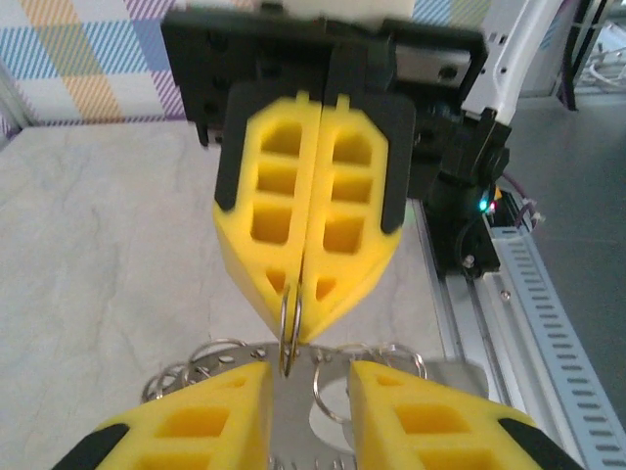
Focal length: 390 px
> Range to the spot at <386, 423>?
0.063 meters
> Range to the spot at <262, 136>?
0.102 meters
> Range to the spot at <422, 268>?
0.441 meters
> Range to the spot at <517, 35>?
0.339 meters
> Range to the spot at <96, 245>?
0.506 meters
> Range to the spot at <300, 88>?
0.107 meters
